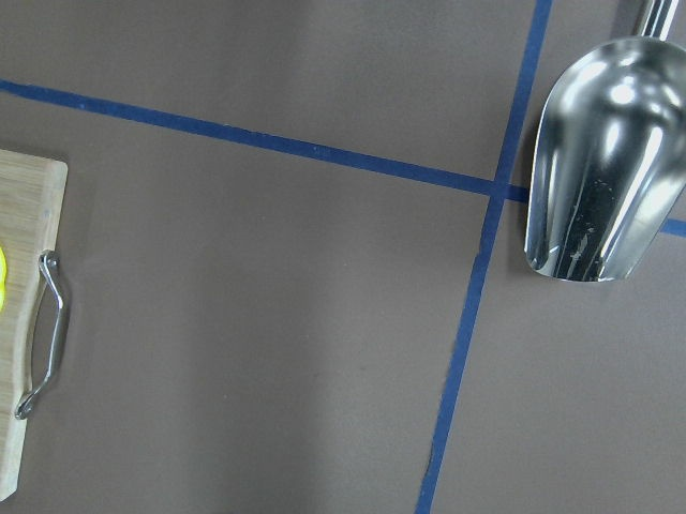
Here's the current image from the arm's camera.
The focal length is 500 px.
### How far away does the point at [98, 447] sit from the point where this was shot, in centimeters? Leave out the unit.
35.2

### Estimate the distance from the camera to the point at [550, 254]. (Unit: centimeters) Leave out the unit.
31.6

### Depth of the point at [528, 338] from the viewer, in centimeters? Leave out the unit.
33.5

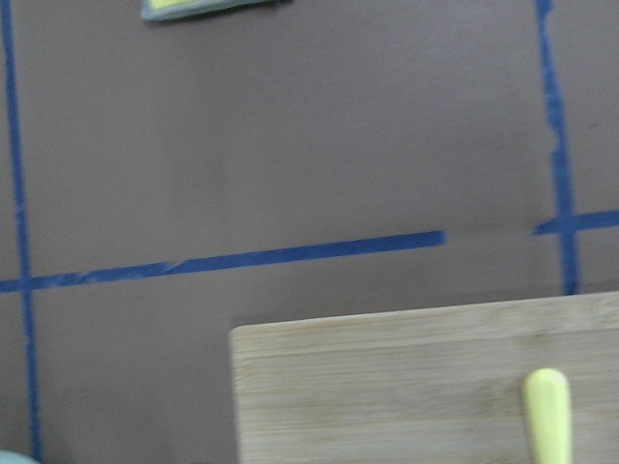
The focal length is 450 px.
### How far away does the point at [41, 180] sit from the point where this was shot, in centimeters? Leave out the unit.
35.7

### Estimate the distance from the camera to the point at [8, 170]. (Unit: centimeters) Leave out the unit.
36.4

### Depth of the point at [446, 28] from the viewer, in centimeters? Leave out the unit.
29.5

